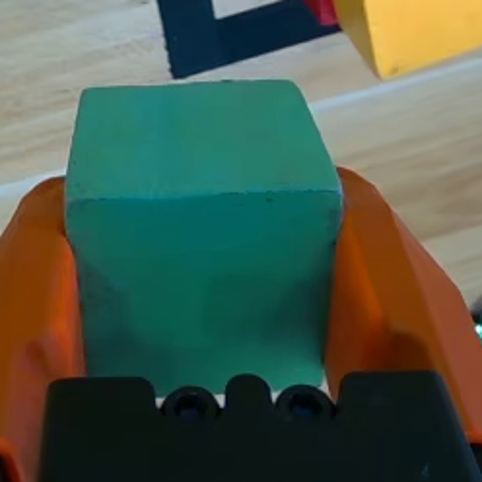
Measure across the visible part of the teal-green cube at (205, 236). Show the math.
True size ~ 4.2 cm
Edges: (71, 243), (337, 231)
Size in pixels = sqrt((337 - 71)**2 + (243 - 231)**2) = 266 px
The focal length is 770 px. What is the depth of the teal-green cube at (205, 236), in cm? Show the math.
Distance from the camera = focal length * true size / size in pixels = 770 * 4.2 / 266 = 12.2 cm
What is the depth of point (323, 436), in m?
0.074
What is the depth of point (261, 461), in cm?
7.1
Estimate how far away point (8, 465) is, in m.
0.086
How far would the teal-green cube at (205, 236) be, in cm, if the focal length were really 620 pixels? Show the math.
Distance from the camera = focal length * true size / size in pixels = 620 * 4.2 / 266 = 9.8 cm
